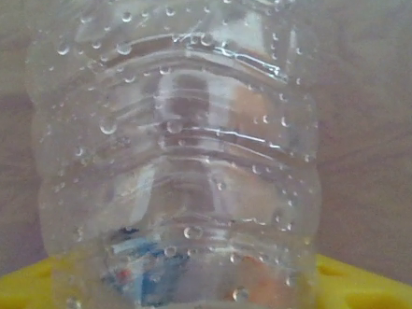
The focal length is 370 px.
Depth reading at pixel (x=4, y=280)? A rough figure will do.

8 cm

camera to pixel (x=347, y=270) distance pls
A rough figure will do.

8 cm

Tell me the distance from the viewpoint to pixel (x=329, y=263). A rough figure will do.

9 cm

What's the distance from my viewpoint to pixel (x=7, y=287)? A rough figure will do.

7 cm

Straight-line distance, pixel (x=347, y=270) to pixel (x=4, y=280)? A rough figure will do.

7 cm

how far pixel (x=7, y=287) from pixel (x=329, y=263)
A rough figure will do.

7 cm

